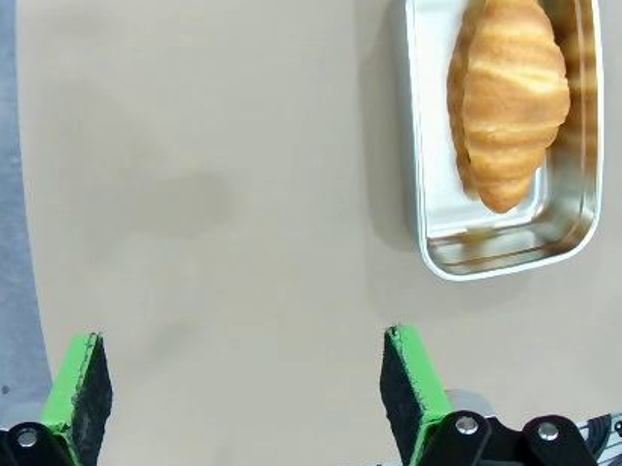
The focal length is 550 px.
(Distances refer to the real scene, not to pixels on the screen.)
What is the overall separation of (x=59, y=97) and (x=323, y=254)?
191 mm

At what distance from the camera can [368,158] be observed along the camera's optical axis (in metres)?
0.340

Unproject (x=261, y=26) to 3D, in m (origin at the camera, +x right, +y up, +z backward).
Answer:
(-0.028, 0.120, -0.303)

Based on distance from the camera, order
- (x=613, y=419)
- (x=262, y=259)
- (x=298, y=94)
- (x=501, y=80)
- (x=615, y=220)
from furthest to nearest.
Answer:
(x=613, y=419) > (x=615, y=220) > (x=262, y=259) > (x=298, y=94) > (x=501, y=80)

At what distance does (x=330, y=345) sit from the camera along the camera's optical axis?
0.376 meters

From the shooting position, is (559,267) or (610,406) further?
(610,406)

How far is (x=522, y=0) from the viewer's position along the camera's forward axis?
291 millimetres

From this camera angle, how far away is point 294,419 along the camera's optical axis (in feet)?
1.282

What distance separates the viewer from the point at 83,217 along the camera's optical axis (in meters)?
0.318

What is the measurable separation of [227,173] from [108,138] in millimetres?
75

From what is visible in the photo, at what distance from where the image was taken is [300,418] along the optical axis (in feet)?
1.283

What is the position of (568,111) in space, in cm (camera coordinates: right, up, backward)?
(16.1, 7.3, -31.1)

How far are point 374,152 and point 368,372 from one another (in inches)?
6.27

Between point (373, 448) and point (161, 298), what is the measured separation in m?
0.206

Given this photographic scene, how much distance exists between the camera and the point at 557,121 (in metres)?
0.309

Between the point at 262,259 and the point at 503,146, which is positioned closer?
the point at 503,146

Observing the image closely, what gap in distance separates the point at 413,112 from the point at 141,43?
0.162 m

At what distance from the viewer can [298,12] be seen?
0.304m

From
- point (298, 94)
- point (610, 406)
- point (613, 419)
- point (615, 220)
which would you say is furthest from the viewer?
point (613, 419)

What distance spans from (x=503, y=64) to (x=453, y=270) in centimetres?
12.5

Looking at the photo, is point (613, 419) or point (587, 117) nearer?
point (587, 117)

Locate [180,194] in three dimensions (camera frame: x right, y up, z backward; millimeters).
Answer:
(-79, 23, -325)

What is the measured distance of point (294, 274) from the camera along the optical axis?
13.97 inches
